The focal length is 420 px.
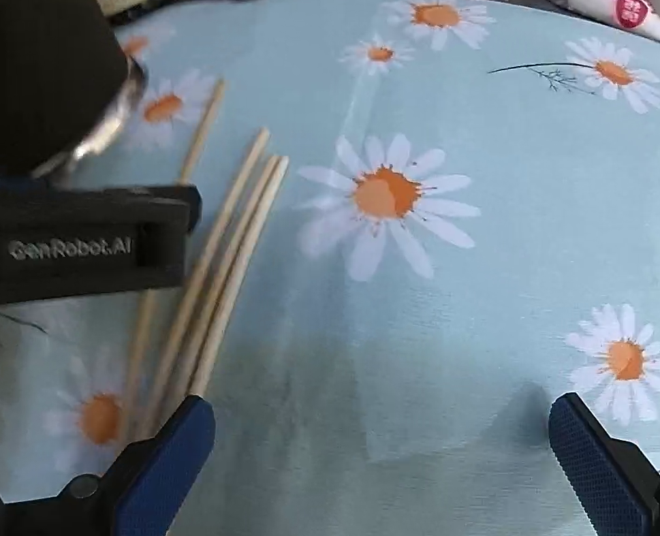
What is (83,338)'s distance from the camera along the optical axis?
5.69 inches

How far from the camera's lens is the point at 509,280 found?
0.13 meters

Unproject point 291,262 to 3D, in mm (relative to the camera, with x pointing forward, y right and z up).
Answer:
(145, -13, 2)

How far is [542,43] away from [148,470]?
0.833 feet

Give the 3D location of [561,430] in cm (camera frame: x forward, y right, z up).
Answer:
(9.3, 6.1, -4.3)

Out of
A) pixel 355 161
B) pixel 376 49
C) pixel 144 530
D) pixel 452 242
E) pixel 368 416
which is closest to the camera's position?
pixel 144 530

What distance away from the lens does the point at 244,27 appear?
8.94 inches

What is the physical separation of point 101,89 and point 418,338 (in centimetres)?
20.2

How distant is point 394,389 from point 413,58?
16.0cm

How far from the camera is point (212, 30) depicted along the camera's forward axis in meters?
0.23

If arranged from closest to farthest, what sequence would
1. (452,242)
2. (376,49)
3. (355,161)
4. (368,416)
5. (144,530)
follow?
1. (144,530)
2. (368,416)
3. (452,242)
4. (355,161)
5. (376,49)

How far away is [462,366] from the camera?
12.0 cm

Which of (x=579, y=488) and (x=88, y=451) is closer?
(x=579, y=488)

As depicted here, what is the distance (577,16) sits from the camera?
20.5cm

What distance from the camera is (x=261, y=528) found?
10.6 cm

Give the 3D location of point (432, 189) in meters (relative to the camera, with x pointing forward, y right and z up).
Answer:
(0.151, 0.038, 0.029)

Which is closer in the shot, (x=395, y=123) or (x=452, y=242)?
(x=452, y=242)

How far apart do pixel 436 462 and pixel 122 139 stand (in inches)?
8.09

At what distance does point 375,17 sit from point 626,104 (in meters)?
0.15

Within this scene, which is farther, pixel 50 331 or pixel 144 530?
pixel 50 331

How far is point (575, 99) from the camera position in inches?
6.53

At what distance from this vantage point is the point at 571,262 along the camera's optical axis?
13.0 centimetres

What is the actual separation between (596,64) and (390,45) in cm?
11.6
